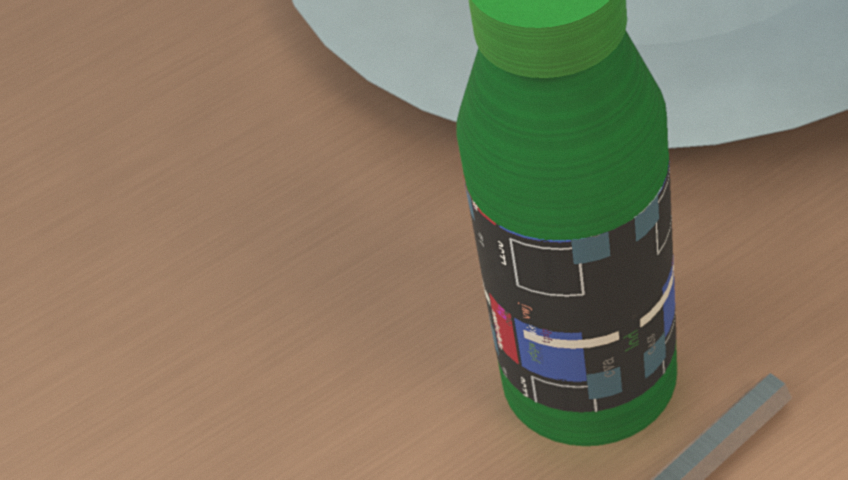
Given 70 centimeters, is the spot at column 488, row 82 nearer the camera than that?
yes

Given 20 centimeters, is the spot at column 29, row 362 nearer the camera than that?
no

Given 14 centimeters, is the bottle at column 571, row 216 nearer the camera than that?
no

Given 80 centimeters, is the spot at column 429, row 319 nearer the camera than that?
yes

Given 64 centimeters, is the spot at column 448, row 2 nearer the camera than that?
yes

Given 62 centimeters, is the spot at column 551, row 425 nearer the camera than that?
yes

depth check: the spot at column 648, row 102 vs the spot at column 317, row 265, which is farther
the spot at column 317, row 265

